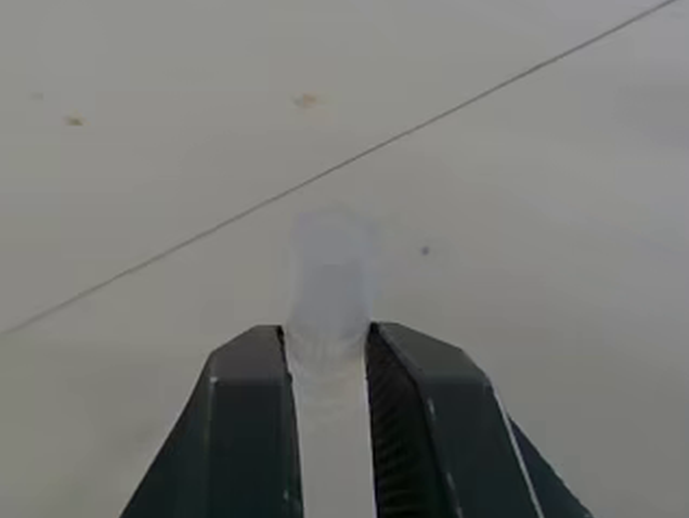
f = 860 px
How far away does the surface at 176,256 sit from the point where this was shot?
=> Estimated at 0.192 meters.
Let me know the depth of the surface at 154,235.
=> Maybe 0.197 meters.
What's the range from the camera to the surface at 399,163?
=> 0.237 meters, roughly.
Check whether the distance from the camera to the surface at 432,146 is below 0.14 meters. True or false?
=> False.
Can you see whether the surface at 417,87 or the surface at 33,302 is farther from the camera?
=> The surface at 417,87.
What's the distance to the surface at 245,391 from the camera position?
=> Maybe 0.075 meters.
